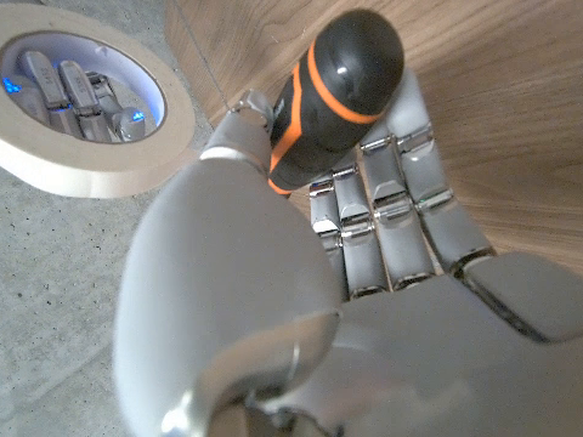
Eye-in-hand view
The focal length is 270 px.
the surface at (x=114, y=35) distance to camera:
19.5cm
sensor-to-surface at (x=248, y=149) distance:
8.2cm
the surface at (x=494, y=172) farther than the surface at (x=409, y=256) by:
10.0cm
